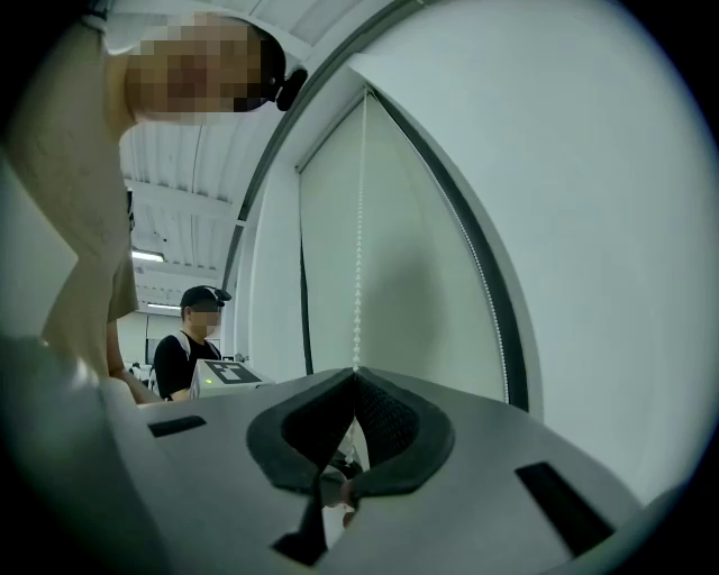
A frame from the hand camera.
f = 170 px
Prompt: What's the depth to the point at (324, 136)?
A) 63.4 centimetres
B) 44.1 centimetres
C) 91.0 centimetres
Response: C)

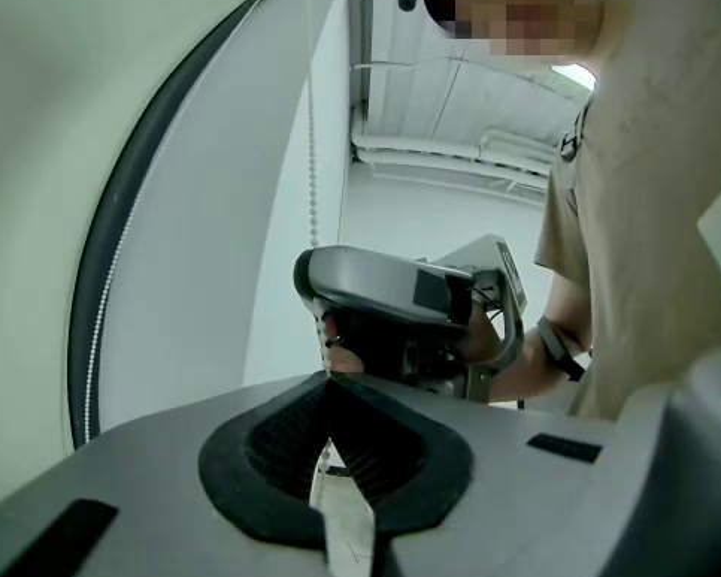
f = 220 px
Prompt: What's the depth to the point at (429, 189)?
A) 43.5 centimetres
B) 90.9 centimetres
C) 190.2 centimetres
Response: C)

